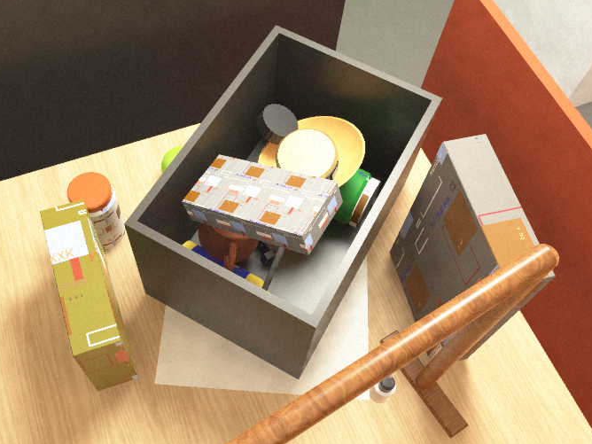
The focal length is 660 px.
Q1. Which has the lower depth value, the jar at (x=99, y=206) or pixel (x=333, y=245)?
A1. the jar at (x=99, y=206)

Q2. Depth of the cap at (x=276, y=123) from the viewer?
A2. 96.6 centimeters or so.

Q3. How far off is the box at (x=461, y=231) from whoever took this picture?
A3. Close to 77.8 centimeters.

Q4. Pixel (x=341, y=219) is less than 200 centimeters from camera, true?
A4. Yes.

